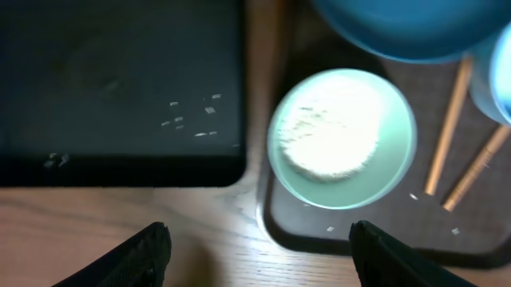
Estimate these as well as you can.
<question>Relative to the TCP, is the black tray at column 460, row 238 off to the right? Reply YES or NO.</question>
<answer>YES</answer>
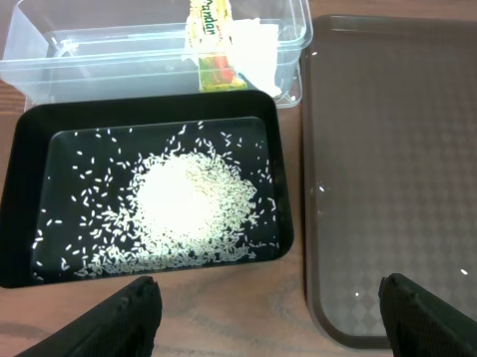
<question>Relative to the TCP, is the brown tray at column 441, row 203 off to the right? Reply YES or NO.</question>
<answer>YES</answer>
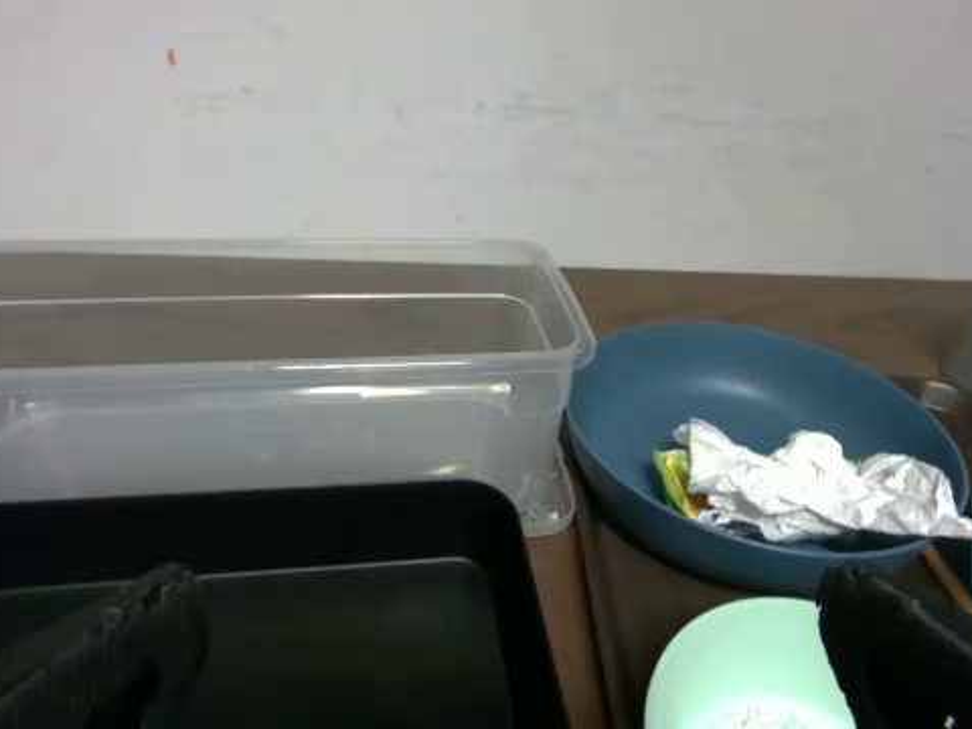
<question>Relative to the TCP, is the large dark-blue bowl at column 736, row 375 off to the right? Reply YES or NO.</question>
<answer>YES</answer>
